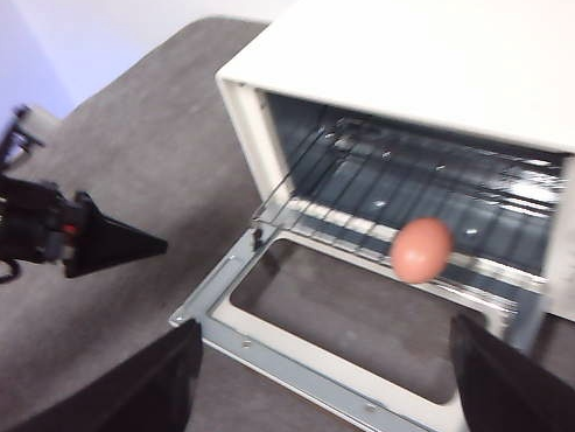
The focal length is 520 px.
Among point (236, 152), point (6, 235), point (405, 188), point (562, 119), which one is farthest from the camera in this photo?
point (236, 152)

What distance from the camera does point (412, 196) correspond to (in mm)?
530

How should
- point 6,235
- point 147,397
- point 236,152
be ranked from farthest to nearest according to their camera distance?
1. point 236,152
2. point 6,235
3. point 147,397

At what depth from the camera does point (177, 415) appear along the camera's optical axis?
109mm

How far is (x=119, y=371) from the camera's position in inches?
3.81

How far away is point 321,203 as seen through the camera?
534mm

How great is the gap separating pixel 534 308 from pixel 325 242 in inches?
7.76

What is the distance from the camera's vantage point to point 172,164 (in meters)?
0.719

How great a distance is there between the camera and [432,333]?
466 millimetres

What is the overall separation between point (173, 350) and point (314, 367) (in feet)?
1.223

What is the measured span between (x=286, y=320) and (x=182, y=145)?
13.28 inches

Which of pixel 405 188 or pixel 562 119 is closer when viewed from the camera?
pixel 562 119

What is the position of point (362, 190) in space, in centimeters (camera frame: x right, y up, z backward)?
(8.0, 2.7, -55.7)

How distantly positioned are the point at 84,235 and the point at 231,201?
241 mm

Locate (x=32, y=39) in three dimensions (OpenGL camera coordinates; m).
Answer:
(-0.609, 0.424, -1.304)

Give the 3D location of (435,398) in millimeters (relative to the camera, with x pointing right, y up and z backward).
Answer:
(121, -150, -427)

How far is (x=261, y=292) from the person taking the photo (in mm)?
541

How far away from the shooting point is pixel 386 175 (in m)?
0.555

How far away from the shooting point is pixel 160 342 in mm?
109

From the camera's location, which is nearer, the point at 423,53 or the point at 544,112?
the point at 544,112

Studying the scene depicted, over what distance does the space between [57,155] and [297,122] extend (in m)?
0.437

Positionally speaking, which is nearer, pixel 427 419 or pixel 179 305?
pixel 427 419

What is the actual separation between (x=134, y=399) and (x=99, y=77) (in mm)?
1344
